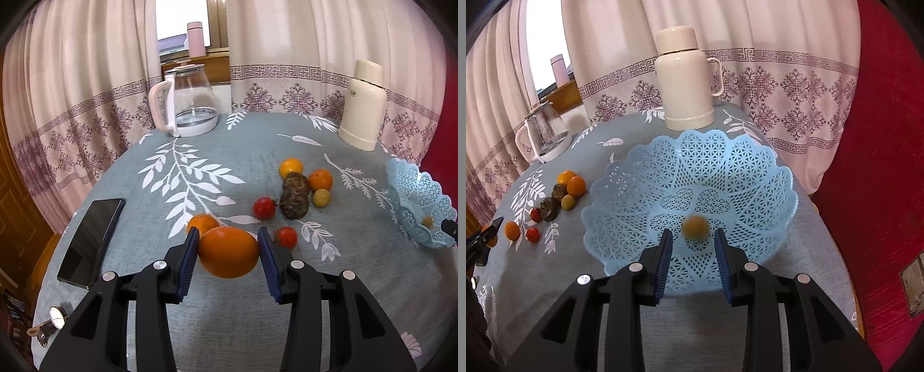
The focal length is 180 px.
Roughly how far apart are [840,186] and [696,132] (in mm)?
952

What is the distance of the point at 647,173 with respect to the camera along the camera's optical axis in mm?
240

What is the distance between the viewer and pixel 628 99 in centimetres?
56.5

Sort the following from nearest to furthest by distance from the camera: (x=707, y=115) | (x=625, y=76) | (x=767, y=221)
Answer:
(x=767, y=221)
(x=707, y=115)
(x=625, y=76)

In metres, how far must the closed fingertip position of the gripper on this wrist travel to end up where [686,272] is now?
0.04

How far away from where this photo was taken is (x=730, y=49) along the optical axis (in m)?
0.46

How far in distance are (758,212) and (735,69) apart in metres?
0.56

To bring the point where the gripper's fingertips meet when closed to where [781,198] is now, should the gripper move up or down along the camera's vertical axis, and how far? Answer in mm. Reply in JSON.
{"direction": "up", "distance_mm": 27}

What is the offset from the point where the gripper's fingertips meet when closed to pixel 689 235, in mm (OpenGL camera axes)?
(-5, -8, -37)

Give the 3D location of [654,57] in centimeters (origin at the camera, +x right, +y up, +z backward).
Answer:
(-12.7, 42.9, -44.9)

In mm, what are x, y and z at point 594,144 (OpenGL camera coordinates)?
(-269, 121, -418)

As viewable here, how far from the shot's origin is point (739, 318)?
108 mm

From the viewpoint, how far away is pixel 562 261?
0.17 meters

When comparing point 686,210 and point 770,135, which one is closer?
point 686,210

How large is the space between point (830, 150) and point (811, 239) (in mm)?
853

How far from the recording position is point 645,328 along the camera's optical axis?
112 millimetres

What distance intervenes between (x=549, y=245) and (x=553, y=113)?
0.47 meters

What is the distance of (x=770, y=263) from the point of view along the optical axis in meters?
0.14

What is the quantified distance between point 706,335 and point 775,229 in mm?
104

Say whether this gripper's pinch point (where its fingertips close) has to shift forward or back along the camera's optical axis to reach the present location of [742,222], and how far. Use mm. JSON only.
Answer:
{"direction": "forward", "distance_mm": 51}

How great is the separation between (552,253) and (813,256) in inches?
13.01

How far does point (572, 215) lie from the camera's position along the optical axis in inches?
9.21

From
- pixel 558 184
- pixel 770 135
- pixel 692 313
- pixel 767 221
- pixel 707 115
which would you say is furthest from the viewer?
pixel 770 135

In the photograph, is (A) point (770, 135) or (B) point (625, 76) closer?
(B) point (625, 76)

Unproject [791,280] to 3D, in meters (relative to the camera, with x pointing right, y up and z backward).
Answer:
(0.048, -0.045, -0.069)

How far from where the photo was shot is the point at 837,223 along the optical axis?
0.76 meters

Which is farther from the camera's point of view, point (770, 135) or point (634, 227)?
point (770, 135)
